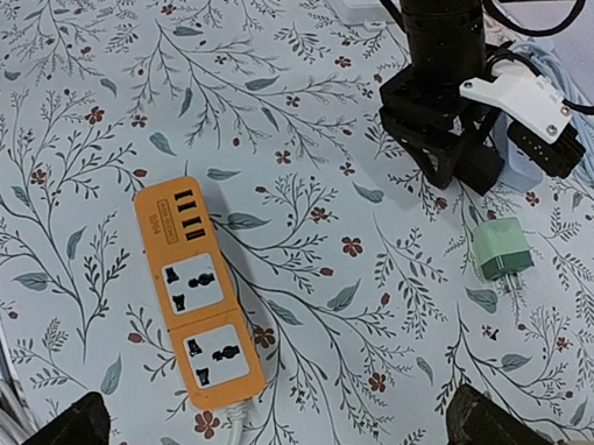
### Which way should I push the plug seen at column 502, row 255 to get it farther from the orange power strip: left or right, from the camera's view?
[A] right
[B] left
A

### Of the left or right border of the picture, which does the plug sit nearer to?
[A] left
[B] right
B

